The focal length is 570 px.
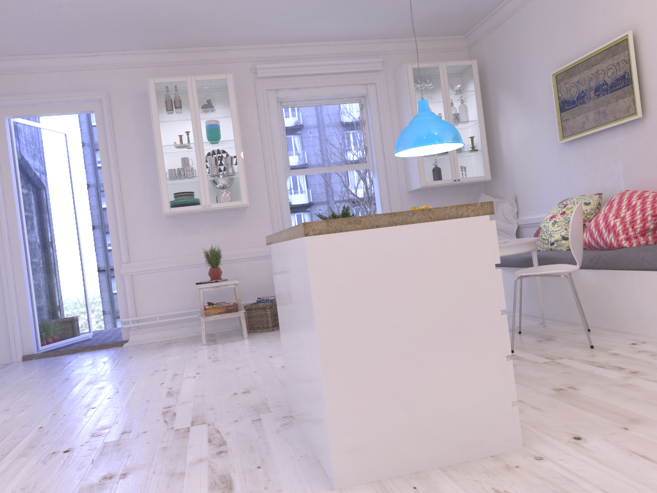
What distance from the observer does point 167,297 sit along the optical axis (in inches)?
228

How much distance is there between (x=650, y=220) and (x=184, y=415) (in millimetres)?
3189

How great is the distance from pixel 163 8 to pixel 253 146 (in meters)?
1.64

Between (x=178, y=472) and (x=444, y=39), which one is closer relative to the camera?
(x=178, y=472)

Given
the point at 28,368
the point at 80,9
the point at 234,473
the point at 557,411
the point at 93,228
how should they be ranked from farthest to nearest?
the point at 93,228 → the point at 28,368 → the point at 80,9 → the point at 557,411 → the point at 234,473

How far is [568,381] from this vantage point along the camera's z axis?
2630 millimetres

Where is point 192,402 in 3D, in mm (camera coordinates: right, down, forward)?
(-740, 849, 3090)

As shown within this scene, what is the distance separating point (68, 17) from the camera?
4813 mm

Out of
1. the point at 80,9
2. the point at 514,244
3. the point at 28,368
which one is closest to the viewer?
the point at 514,244

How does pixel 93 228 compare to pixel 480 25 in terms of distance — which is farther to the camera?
pixel 93 228

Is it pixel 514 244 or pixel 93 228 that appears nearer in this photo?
pixel 514 244

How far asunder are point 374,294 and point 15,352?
193 inches

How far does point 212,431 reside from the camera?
2541 millimetres

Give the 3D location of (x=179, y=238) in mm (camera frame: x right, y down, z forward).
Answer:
(-1529, -82, 5833)

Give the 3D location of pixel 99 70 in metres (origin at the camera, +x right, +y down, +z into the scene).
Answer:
(-2.29, -1.77, 5.71)

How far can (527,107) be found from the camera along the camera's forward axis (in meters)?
5.56

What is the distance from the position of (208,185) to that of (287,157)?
3.53 ft

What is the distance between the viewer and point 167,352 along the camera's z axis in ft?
16.3

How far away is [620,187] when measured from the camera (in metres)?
4.45

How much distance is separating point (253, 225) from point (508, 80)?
302 cm

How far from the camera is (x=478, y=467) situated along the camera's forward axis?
1816 mm

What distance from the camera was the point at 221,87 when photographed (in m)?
5.56

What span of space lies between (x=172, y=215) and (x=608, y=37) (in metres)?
4.13
